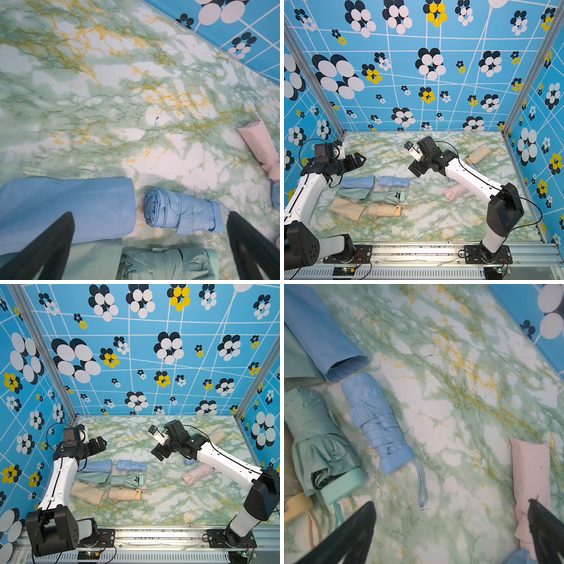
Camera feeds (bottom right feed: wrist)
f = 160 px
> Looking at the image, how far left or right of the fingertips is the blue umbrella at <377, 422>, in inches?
left: 4.5 inches
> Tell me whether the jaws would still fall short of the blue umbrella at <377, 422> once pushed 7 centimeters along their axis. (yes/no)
yes
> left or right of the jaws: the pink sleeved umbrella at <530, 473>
right
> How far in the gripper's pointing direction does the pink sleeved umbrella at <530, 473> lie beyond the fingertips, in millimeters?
147 millimeters
